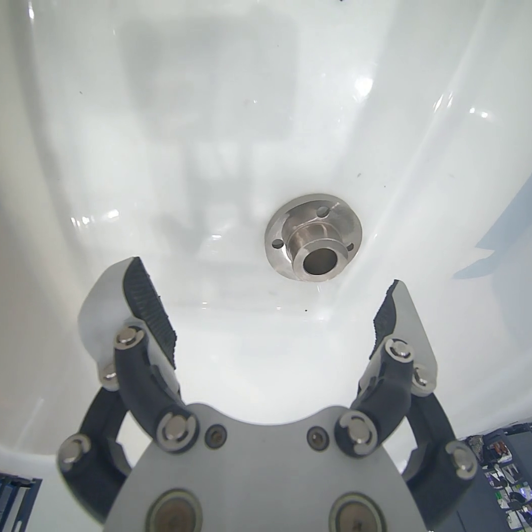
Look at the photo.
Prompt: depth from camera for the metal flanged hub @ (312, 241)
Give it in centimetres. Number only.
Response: 12.3

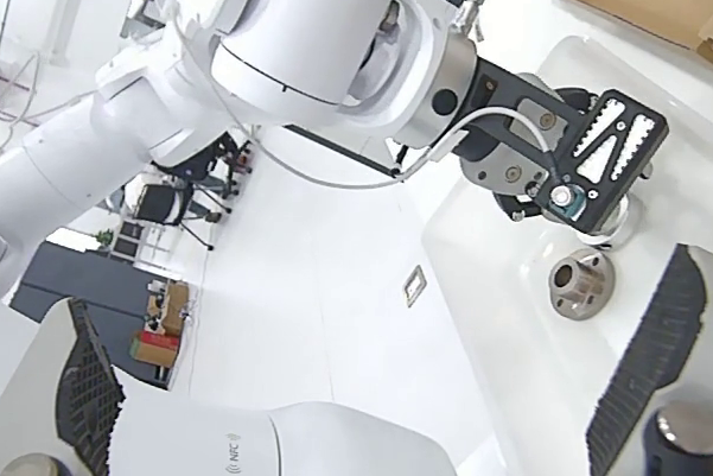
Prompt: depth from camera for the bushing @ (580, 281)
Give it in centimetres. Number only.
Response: 41.4

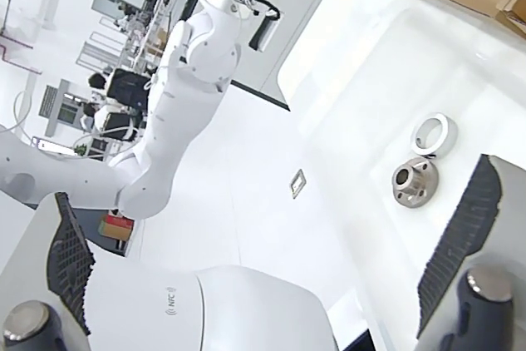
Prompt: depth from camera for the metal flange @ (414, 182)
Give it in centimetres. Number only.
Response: 41.3

